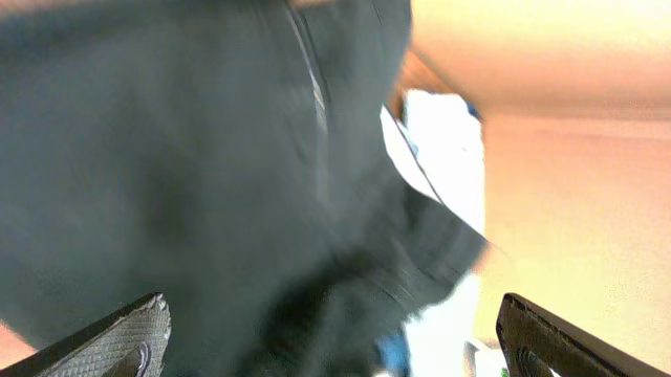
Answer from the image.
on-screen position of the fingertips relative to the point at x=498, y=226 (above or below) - below
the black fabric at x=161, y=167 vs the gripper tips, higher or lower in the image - higher
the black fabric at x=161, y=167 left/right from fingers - left 99 millimetres
